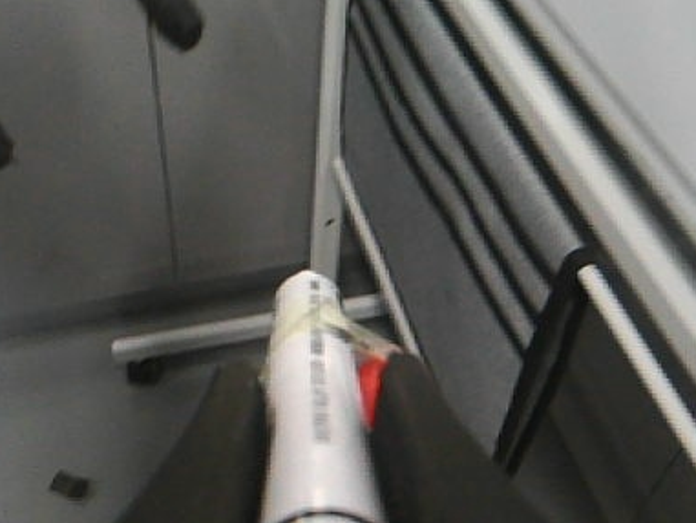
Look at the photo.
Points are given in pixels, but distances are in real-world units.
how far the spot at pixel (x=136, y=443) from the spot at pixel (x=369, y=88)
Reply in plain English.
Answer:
I'd say 0.638 meters.
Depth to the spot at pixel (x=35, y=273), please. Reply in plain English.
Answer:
Depth: 1.164 meters.
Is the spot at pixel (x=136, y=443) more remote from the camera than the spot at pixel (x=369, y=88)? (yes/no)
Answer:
yes
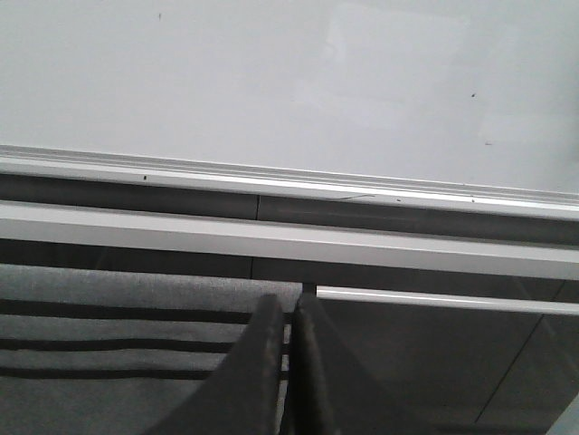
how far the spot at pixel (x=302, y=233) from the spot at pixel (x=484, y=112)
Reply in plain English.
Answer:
I'd say 0.139 meters.
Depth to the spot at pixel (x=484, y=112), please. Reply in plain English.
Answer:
Depth: 0.264 meters.
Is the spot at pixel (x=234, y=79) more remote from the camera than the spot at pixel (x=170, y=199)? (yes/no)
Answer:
no
